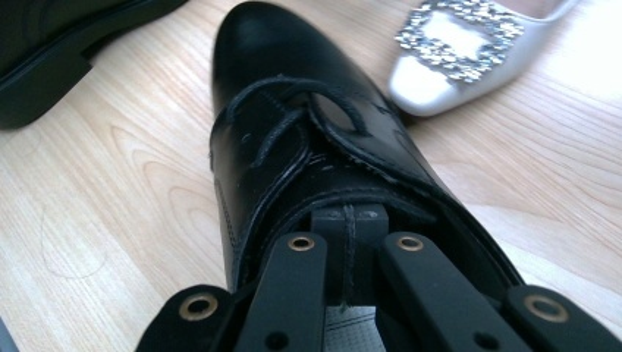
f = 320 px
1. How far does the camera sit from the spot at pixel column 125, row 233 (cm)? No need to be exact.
20
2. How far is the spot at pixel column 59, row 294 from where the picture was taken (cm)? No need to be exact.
20
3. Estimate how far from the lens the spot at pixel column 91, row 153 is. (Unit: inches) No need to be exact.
9
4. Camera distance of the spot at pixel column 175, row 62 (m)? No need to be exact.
0.25
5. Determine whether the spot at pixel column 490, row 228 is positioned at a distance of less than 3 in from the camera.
no
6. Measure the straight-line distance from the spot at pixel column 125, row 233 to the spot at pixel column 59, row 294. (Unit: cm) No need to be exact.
5
